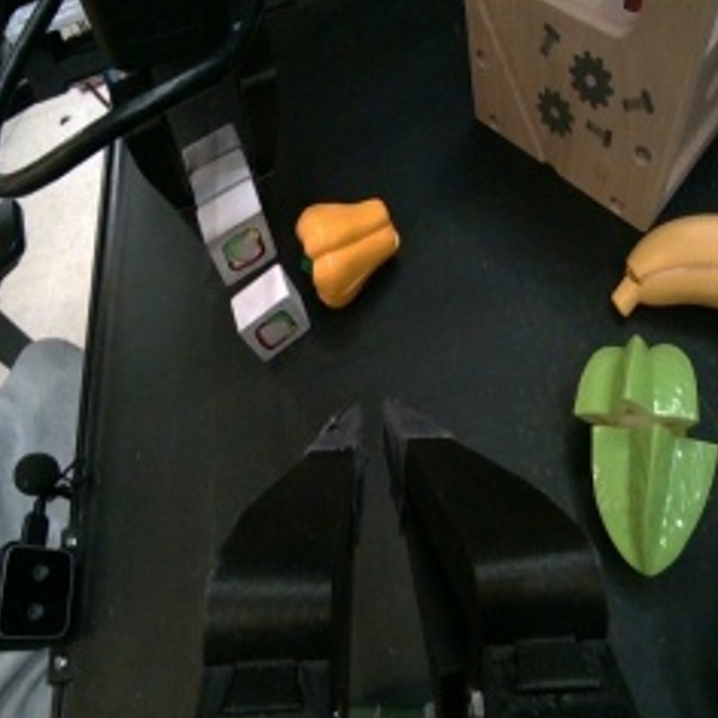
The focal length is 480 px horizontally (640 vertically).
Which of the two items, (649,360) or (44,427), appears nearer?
(649,360)

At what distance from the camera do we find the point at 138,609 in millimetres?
284

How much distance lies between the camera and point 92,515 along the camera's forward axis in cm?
32.1

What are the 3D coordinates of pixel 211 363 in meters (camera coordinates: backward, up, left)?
(-0.331, -0.002, 0.103)

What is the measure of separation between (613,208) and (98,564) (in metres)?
0.355

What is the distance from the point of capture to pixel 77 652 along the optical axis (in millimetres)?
288

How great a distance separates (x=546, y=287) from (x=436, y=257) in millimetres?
67

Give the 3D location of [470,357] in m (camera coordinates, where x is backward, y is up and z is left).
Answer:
(-0.270, 0.001, -0.062)

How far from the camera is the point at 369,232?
0.286 m

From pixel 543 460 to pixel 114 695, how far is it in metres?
0.261

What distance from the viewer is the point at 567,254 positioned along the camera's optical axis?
0.272 metres

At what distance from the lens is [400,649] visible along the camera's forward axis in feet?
0.752

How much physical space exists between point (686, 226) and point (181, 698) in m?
0.319

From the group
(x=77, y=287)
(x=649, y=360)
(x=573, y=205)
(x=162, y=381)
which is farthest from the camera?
(x=77, y=287)

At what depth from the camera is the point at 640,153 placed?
9.42 inches

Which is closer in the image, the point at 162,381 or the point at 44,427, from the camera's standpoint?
the point at 162,381

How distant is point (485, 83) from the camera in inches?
11.77
